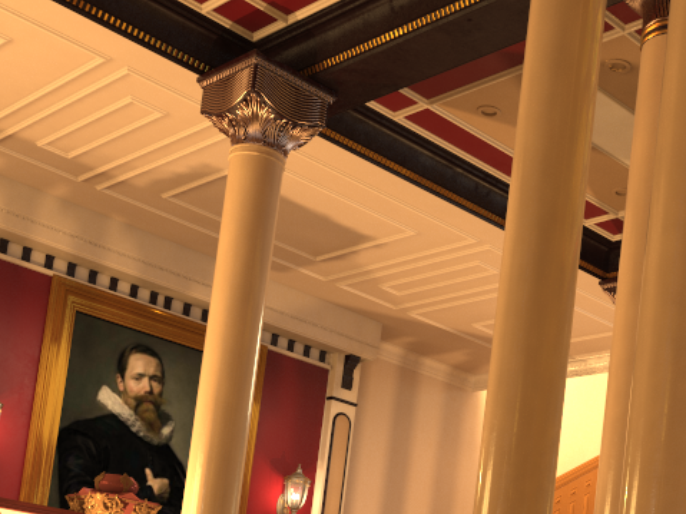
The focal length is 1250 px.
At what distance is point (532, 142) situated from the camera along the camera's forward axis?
19.1 feet

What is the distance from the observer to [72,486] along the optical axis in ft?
41.9

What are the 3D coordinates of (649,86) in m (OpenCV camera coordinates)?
(1.52, -0.85, 6.52)

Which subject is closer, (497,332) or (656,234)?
(656,234)

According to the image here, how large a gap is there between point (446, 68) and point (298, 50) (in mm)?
1099

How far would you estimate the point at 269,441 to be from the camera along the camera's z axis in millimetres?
14368

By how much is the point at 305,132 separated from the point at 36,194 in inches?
182

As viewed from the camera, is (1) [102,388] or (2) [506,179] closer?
(2) [506,179]

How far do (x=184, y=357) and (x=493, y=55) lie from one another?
616 centimetres

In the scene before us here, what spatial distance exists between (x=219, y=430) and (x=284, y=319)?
6225 millimetres

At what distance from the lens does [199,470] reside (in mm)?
8081

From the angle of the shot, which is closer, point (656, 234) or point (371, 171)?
point (656, 234)

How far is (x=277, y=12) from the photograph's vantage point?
883cm

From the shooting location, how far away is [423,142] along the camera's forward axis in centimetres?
1017

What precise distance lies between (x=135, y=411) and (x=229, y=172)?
5.21 m

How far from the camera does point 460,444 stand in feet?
54.4

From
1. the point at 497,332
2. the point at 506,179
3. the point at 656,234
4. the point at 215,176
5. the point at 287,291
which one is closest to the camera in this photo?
the point at 656,234

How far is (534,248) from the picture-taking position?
561cm

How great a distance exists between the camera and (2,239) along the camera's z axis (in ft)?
42.4

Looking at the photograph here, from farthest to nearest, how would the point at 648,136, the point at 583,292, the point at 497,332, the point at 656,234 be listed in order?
the point at 583,292
the point at 648,136
the point at 497,332
the point at 656,234

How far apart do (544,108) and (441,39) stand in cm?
243

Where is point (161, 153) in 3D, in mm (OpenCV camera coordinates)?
(-1530, -802, 11575)

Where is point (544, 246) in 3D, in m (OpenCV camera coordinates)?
(0.87, -0.05, 5.60)
